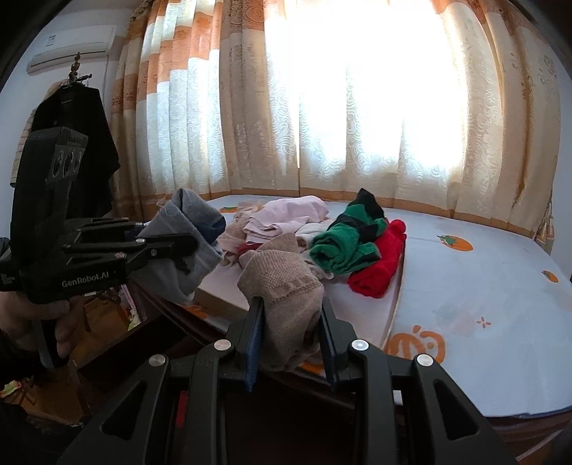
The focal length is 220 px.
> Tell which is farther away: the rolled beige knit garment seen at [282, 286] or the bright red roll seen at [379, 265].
bright red roll
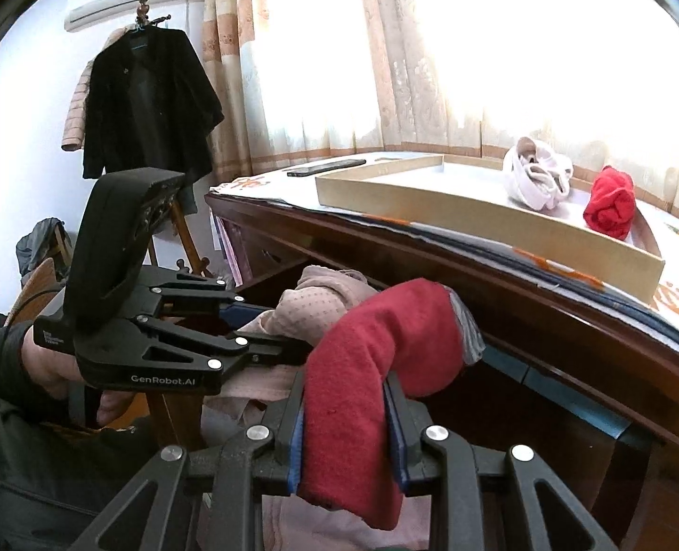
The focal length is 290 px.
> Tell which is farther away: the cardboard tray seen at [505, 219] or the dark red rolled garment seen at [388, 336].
cardboard tray
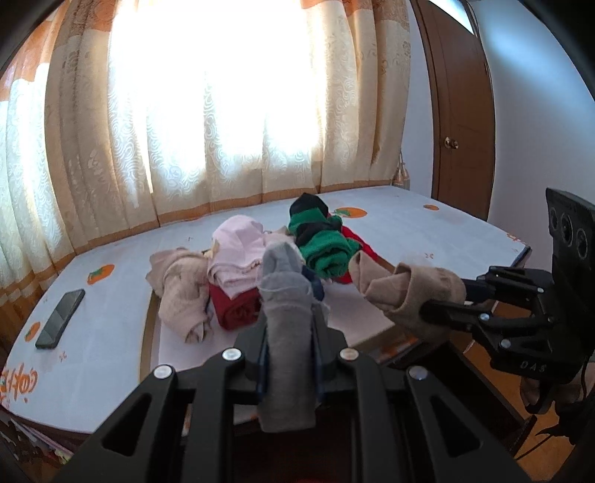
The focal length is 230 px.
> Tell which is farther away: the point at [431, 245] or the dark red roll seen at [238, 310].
point at [431, 245]
